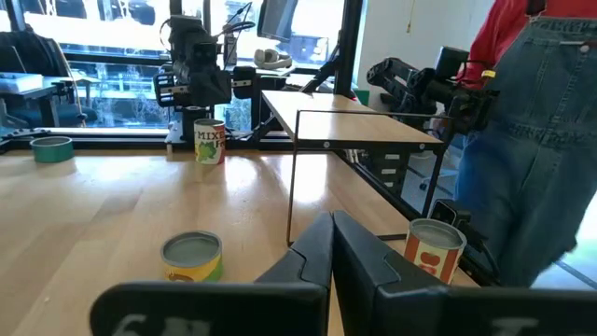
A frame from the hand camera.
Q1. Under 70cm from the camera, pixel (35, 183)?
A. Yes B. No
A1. A.

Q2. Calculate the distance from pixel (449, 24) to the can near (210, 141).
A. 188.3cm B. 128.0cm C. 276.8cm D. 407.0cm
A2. C.

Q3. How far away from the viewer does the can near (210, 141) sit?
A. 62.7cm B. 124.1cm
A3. A.

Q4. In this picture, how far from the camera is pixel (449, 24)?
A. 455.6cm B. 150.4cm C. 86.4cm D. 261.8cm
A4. D.

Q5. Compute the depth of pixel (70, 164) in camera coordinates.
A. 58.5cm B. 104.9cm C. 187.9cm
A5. A.

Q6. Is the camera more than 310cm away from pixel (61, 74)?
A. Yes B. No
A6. B.

